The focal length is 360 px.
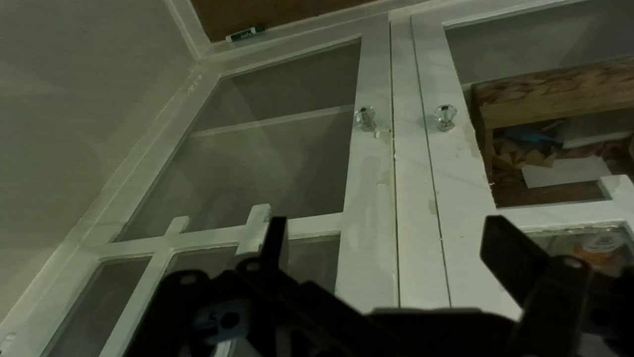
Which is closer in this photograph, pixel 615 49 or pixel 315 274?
pixel 315 274

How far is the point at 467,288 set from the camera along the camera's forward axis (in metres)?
0.335

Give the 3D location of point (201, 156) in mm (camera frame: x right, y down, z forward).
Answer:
(-242, -49, 750)

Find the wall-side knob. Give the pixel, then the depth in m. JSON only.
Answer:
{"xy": [366, 118], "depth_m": 0.506}

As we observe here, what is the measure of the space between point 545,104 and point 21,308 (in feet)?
2.524

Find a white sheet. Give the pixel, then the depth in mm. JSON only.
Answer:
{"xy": [567, 171], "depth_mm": 633}

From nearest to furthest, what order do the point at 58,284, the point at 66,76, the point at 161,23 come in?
the point at 58,284 → the point at 66,76 → the point at 161,23

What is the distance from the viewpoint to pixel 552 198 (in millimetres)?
610

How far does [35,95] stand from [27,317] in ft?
1.069

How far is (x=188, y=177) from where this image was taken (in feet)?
2.322

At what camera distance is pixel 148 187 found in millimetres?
627

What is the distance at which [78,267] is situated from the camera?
1.709ft

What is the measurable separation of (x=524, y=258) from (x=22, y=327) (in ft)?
1.914

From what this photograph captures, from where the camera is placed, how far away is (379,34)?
78.2 centimetres

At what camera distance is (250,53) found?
36.46 inches

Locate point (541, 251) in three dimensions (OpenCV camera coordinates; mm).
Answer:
(78, 25, 127)

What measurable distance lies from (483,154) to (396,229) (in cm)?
24.2

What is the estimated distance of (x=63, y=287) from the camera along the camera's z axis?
1.636 ft
